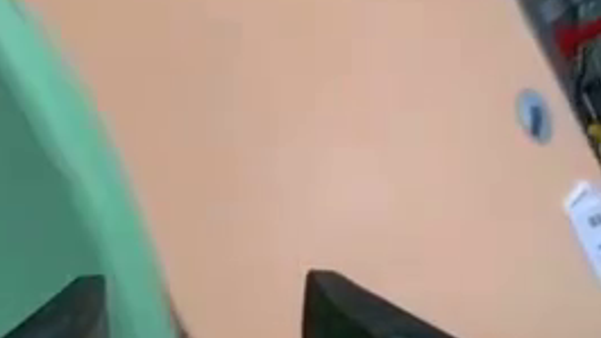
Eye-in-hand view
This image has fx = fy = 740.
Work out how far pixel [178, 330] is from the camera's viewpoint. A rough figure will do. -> 566 millimeters.
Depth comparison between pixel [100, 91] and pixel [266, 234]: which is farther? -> Pixel [266, 234].
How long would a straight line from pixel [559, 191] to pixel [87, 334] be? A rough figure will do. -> 1015 millimeters.
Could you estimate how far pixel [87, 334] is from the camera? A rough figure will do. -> 79 millimeters.
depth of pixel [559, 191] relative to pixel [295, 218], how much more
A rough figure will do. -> 352 millimeters.
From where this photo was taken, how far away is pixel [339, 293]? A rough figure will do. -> 97 millimeters.
